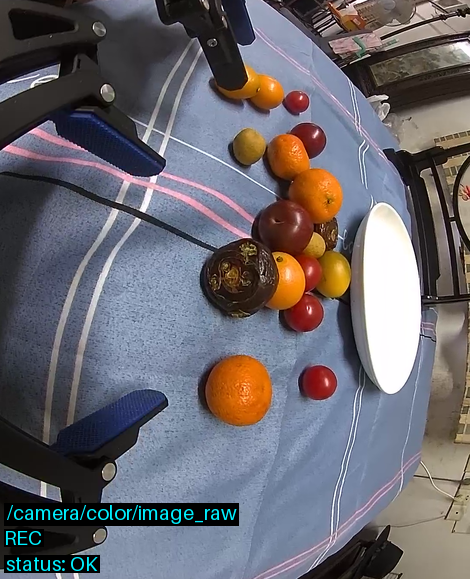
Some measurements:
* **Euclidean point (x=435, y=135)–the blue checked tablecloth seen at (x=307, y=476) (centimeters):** 172.1
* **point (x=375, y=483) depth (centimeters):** 31.3
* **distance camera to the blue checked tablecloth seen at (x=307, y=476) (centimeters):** 21.3
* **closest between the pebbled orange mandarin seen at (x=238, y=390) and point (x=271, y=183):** pebbled orange mandarin seen at (x=238, y=390)
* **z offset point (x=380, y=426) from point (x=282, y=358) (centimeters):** 12.7
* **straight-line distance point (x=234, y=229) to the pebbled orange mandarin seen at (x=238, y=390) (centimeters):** 10.9
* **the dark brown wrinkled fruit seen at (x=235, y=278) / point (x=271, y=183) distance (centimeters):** 11.2
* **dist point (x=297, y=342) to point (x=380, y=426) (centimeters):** 26.8
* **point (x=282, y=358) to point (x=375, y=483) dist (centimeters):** 36.1
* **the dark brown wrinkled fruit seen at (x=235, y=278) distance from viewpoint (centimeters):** 15.2
